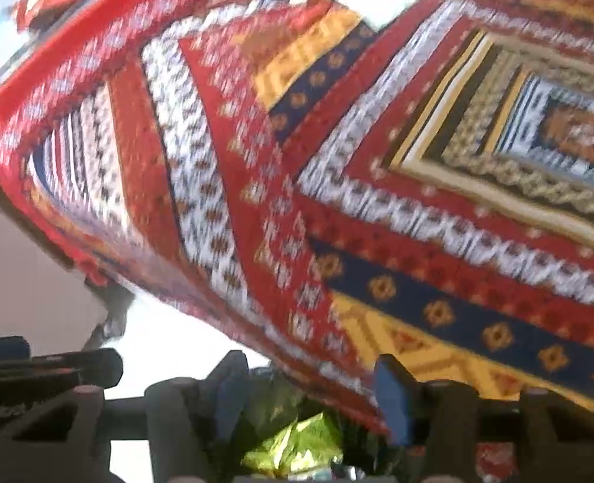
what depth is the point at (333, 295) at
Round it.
Approx. 0.23 metres

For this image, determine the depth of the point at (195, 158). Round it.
Approx. 0.31 metres

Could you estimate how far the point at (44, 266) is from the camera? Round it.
Approx. 0.79 metres

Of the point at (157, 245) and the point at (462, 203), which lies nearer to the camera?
The point at (462, 203)

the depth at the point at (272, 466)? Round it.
Approx. 0.56 metres

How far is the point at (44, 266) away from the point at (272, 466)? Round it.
Approx. 0.59 metres

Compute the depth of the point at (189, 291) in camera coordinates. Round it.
Approx. 0.34 metres

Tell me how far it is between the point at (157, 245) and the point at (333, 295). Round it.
Approx. 0.13 metres

